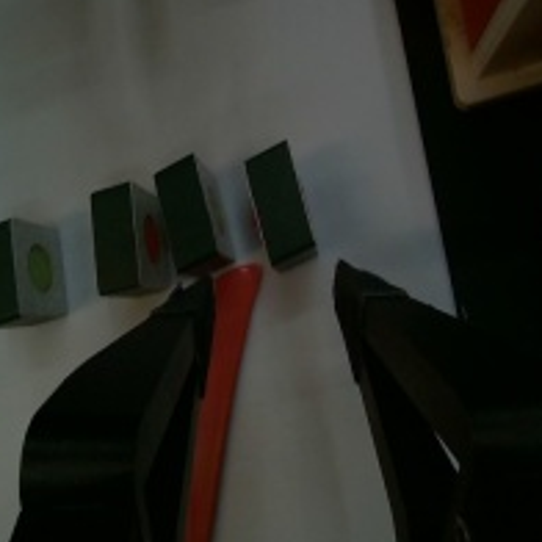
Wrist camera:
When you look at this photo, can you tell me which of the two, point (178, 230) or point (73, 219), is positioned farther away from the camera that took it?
point (73, 219)
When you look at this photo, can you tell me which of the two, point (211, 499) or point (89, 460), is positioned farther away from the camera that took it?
point (211, 499)
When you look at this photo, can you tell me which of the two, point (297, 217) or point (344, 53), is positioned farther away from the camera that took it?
point (344, 53)
